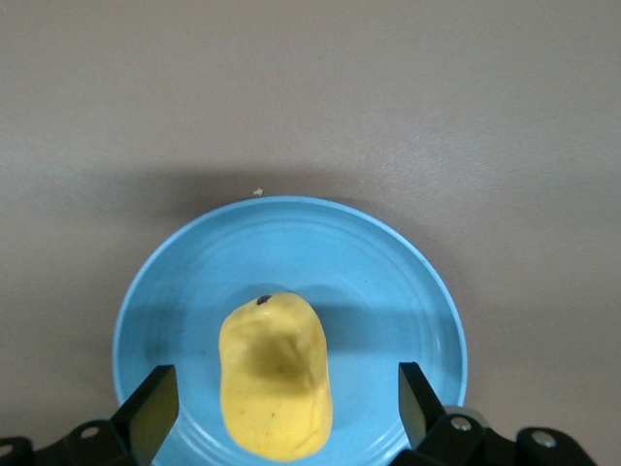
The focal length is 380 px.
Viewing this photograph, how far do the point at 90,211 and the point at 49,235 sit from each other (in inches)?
1.20

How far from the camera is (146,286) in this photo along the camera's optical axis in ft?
0.699

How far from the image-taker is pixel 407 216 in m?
0.218

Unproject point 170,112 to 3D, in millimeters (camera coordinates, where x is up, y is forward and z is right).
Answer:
(70, 214, -82)

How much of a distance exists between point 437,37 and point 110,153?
0.197 metres

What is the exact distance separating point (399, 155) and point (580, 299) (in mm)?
138

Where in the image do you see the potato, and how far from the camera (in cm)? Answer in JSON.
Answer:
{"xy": [275, 388], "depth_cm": 18.2}

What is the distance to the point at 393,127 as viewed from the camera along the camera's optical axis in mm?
211

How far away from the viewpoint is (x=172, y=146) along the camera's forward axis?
0.710 ft

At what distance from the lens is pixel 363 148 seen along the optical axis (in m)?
0.213

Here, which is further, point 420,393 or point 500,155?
point 500,155

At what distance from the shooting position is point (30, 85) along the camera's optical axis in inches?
8.44

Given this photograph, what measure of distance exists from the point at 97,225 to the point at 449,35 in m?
0.230

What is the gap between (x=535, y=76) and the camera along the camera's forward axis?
0.205 metres

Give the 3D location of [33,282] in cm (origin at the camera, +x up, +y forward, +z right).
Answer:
(-2.9, 23.0, -17.3)

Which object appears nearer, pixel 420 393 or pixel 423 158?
pixel 420 393

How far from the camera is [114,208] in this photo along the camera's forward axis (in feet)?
0.730

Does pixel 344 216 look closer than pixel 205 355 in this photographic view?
Yes
